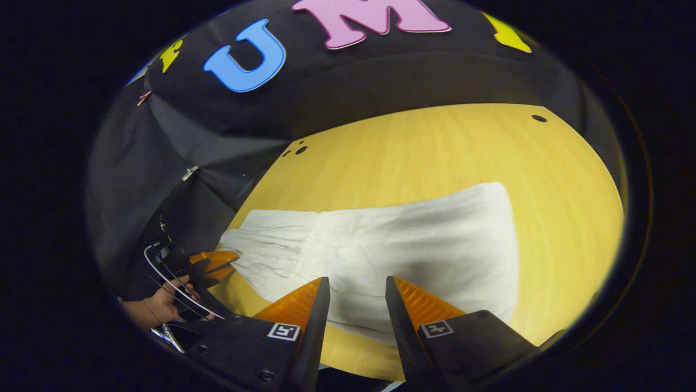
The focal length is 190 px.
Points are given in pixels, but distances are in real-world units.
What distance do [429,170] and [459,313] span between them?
25.6cm

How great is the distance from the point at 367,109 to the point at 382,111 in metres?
0.05

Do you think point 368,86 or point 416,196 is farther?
point 368,86

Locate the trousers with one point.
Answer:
(398, 249)

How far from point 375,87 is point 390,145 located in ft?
0.81

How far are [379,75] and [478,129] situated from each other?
1.043 feet

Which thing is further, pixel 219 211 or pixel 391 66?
pixel 219 211

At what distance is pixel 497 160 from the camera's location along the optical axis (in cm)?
22.3

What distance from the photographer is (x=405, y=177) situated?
0.30m

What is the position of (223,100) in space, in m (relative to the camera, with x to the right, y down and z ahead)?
(-0.448, -0.392, 0.446)

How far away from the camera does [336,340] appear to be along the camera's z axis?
0.511ft

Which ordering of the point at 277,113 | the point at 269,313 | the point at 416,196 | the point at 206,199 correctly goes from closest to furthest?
the point at 269,313, the point at 416,196, the point at 277,113, the point at 206,199

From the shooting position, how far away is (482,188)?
0.20 m

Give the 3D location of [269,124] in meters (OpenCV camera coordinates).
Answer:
(-0.302, -0.311, 0.603)

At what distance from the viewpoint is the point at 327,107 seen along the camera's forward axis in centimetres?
54.2

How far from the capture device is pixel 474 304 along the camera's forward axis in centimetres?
11.6

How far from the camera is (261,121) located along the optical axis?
58.0cm

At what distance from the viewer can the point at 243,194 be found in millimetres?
877

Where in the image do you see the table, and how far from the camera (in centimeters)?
(444, 146), 30.3 centimeters
